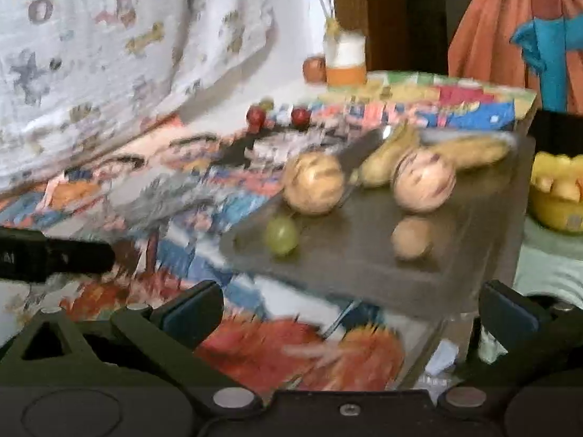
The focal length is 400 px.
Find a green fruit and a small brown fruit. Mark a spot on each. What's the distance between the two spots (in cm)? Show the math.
Green fruit: at (281, 234), depth ≈ 27.2 cm
Small brown fruit: at (412, 238), depth ≈ 24.8 cm
Offset in the image plane ≈ 8.6 cm
Depth offset = 27.2 − 24.8 = 2.4 cm
Distance = √(offset in the image plane² + depth offset²) = √(8.6² + 2.4²) = 8.9 cm
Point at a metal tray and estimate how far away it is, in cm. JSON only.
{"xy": [346, 274], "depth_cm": 25.2}
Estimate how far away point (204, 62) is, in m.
0.595
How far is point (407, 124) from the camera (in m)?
0.430
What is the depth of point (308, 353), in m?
0.195
